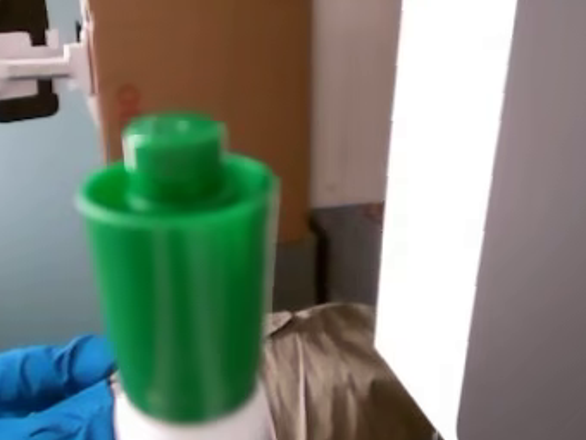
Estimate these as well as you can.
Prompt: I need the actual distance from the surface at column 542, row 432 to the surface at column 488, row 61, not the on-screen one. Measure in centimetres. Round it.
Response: 18

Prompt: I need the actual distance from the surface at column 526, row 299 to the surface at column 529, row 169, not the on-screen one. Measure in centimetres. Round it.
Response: 6

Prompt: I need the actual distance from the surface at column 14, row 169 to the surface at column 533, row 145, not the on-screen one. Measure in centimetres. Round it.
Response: 188

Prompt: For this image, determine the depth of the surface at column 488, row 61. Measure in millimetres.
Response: 306

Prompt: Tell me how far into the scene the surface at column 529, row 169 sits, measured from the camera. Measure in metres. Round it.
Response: 0.29

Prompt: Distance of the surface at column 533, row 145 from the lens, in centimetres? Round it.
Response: 28

